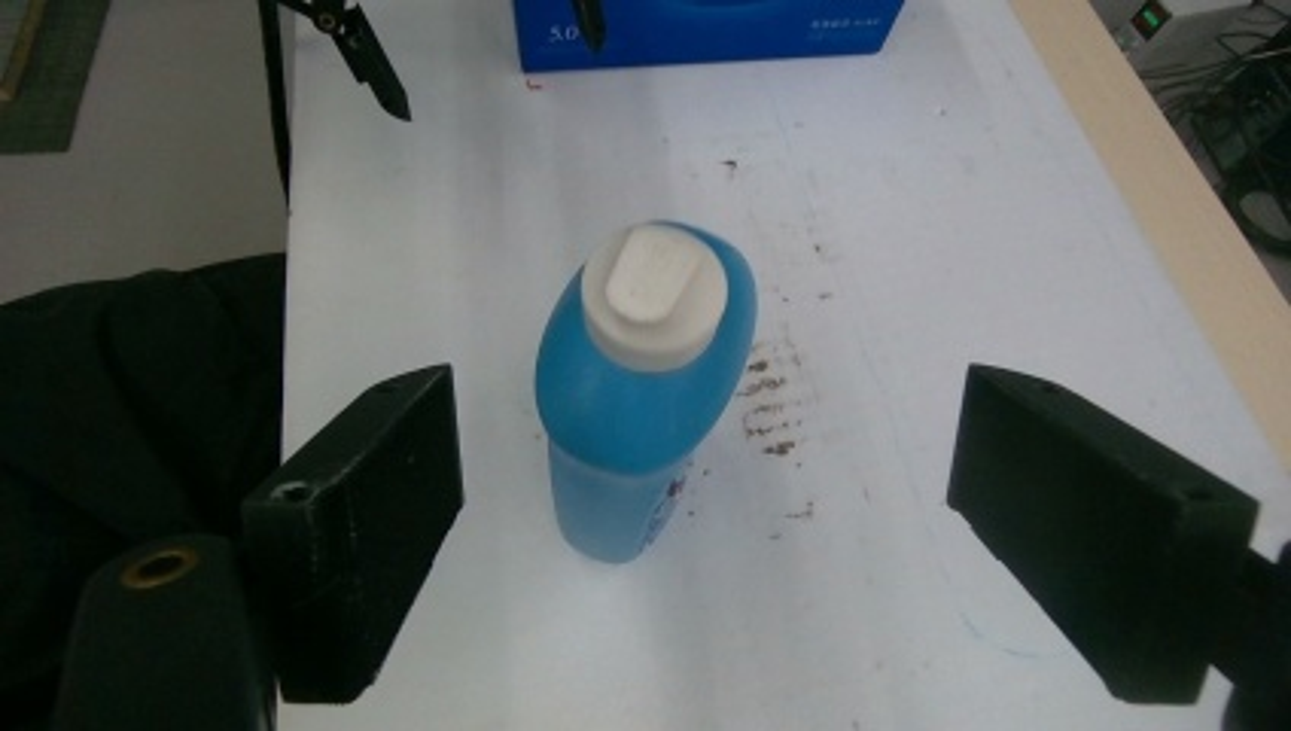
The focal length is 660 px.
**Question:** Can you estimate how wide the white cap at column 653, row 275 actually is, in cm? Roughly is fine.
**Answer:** Around 3cm.

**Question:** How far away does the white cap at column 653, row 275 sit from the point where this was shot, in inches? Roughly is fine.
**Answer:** Around 5in.

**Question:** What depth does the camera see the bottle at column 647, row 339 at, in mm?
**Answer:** Around 142mm.

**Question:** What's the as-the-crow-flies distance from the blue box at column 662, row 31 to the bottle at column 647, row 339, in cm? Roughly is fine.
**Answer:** Around 33cm.

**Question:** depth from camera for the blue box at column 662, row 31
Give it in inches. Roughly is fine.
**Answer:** Around 16in.

